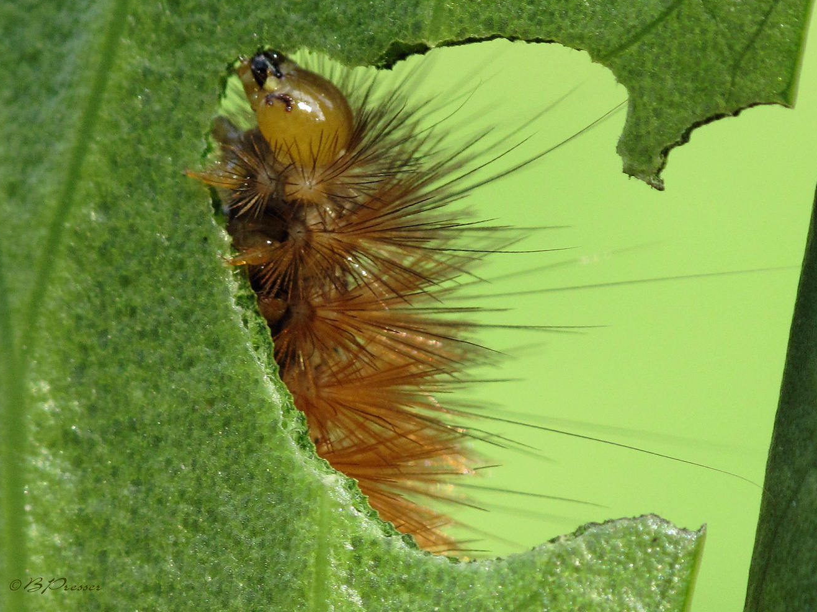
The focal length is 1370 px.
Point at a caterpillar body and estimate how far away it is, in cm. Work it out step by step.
Pixel: (358, 274)
Edges: (289, 57), (438, 548)
Size in the image = √((438 − 289)² + (548 − 57)²) = 513 px
Physical size ≈ 1.3 cm
Distance = focal length × physical size / size in the image = 1370 × 1.3 / 513 = 3.5 cm
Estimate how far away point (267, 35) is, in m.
0.028
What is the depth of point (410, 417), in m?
0.036
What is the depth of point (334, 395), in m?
0.035
